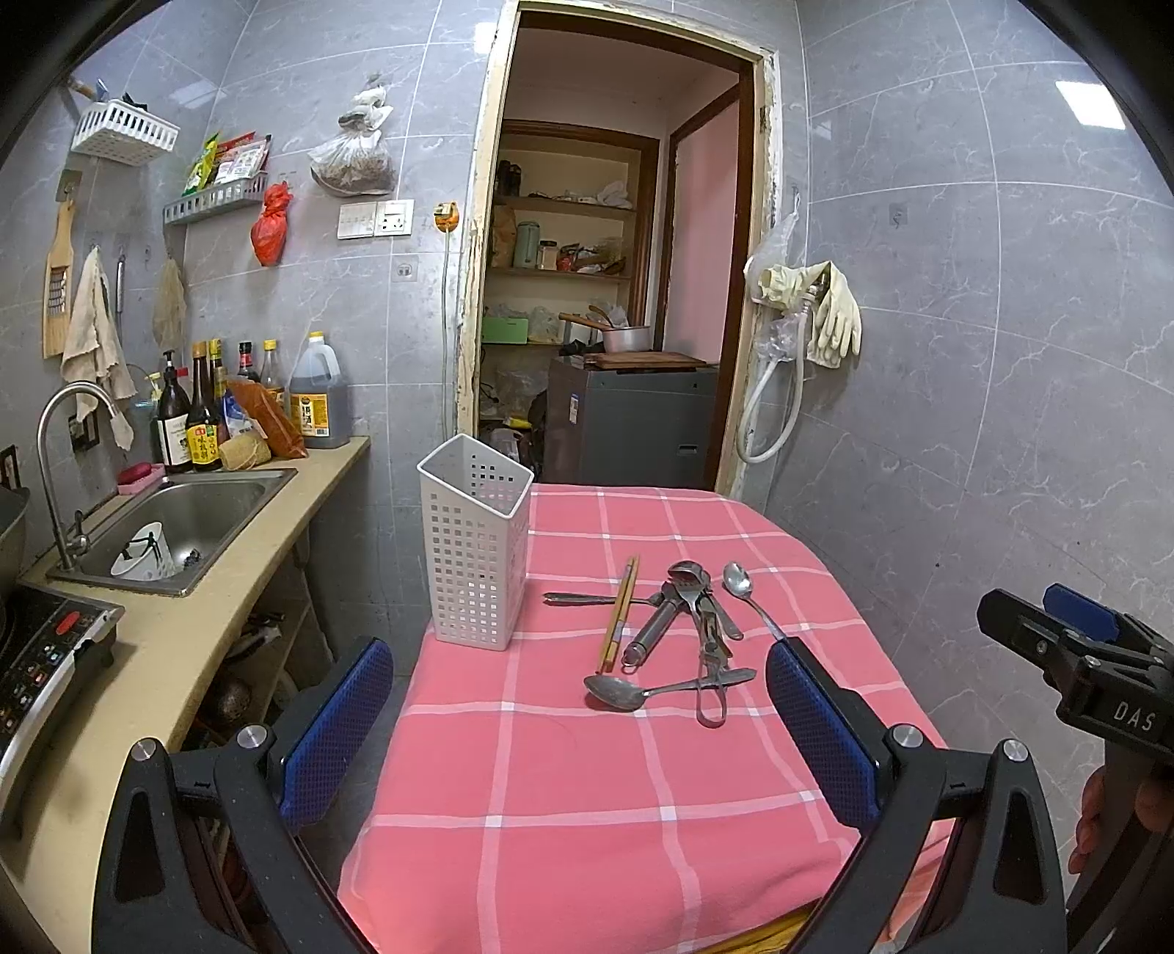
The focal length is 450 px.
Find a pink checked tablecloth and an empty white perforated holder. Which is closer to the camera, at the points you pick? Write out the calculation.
Pink checked tablecloth: pixel (558, 771), depth ≈ 26.4 cm
Empty white perforated holder: pixel (474, 544), depth ≈ 35.0 cm
Comparison: 26.4 < 35.0
Closer: pink checked tablecloth
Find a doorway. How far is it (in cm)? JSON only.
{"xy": [617, 294], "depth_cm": 220.3}
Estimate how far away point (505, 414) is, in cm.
224.7
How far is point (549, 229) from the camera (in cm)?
199.5
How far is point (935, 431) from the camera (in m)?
0.647
